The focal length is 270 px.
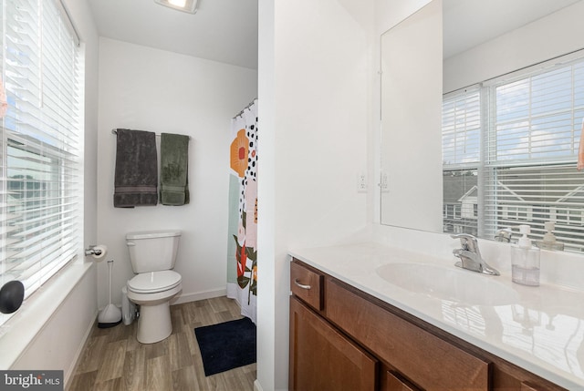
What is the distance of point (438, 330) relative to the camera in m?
0.63

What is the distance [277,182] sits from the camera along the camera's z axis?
127 cm

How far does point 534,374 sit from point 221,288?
9.00ft

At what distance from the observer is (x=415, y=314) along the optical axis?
2.18 feet

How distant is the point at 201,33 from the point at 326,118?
1.66 metres

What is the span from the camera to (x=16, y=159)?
1105 mm

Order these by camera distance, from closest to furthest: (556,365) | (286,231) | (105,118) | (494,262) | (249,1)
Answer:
(556,365)
(494,262)
(286,231)
(249,1)
(105,118)

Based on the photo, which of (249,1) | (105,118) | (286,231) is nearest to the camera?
(286,231)

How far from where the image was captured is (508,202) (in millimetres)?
980

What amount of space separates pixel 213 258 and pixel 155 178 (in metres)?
0.99

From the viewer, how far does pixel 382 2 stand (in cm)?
147

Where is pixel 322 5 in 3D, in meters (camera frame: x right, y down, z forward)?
(0.16, -0.97, 1.36)

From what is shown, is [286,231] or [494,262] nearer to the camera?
[494,262]

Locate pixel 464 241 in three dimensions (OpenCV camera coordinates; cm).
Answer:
(65, 17, 100)

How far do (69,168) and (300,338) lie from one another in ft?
5.91

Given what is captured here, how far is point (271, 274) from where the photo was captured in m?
1.29

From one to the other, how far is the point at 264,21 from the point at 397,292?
4.55 feet

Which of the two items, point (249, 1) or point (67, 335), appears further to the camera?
point (249, 1)

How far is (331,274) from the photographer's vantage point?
0.99 m

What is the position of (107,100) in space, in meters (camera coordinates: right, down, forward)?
(-1.63, -0.84, 2.36)

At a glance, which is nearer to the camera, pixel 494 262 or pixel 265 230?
pixel 494 262

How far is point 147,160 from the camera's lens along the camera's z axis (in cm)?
244

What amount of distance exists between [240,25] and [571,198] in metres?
2.34
